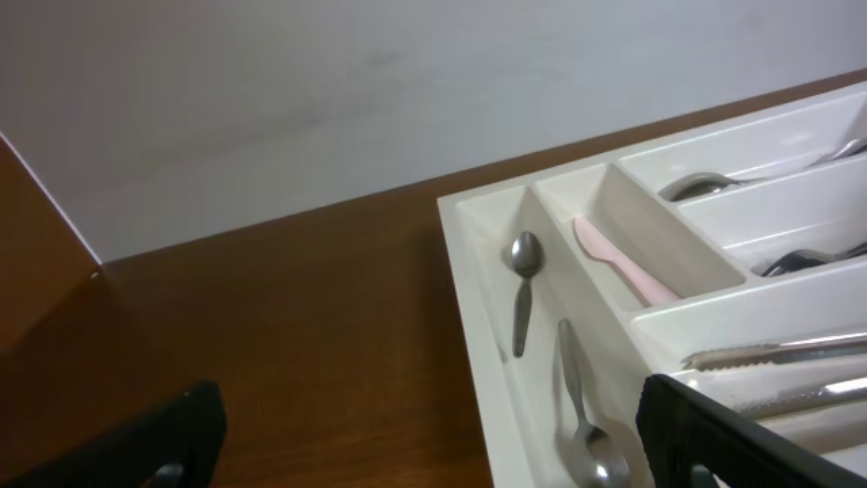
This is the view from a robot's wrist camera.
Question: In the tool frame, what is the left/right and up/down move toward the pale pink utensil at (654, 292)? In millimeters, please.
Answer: 161mm to the right; 99mm down.

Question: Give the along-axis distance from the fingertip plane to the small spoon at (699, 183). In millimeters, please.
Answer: 324mm.

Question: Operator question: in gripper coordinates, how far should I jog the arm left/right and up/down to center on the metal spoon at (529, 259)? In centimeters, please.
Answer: 8.3cm to the right; 10.8cm down.

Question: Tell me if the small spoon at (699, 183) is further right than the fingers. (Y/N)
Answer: Y.

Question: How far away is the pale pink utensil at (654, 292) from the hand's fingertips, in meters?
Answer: 0.276m.

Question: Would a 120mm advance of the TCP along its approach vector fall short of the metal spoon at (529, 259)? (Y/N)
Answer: Y.

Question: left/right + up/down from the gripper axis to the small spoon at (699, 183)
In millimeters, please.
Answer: 250mm to the right; 57mm down.

